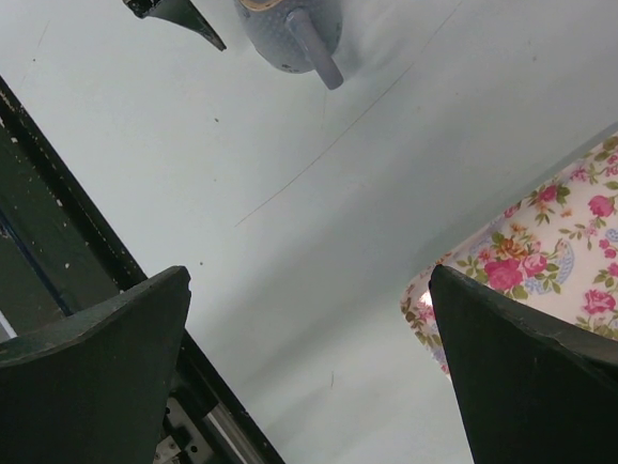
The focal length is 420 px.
| depth reading for point [121, 436] (centimetres) | 9.7 |
| point [145, 261] to point [552, 3] straight line (centimetres) | 37.2 |
| point [41, 176] to point [121, 436] straight line (centimetres) | 36.7 |
| point [384, 142] range from camera (centimetres) | 31.5 |
| distance camera to point [41, 176] (centimetres) | 38.6 |
| farther object (point [552, 3] | point [498, 461]) | point [552, 3] |
| point [591, 321] observed depth (centimetres) | 28.6 |
